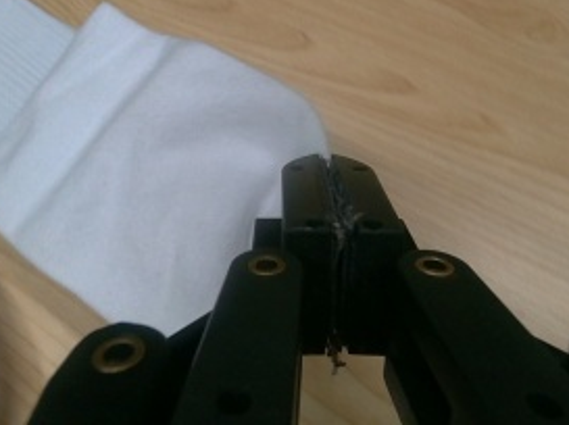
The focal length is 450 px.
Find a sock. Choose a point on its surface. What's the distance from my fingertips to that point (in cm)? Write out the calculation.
Where the fingertips would meet: at (314, 209), depth ~ 11.2 cm
Sock: at (121, 182), depth ~ 16.9 cm
Forward = object depth - fingertip depth = 16.9 - 11.2 = 5.7 cm
Right of the fingertips ~ -6.7 cm
Down from the fingertips ~ -0.6 cm
Total distance = sqrt(forward**2 + right**2 + down**2) = sqrt(5.7**2 + (-6.7)**2 + (-0.6)**2) = 8.8 cm
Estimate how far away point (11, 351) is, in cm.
15.2
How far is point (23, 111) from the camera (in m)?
0.190
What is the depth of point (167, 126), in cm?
17.4
